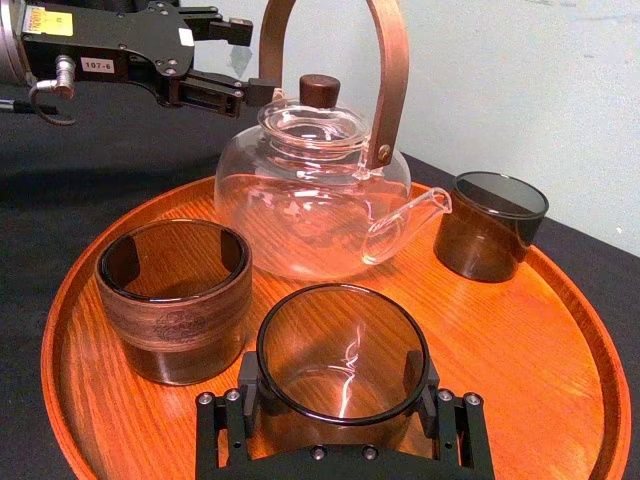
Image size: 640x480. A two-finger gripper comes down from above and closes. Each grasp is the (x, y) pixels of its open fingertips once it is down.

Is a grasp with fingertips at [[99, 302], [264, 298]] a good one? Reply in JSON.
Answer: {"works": true}

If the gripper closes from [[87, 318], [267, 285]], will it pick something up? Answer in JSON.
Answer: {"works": true}

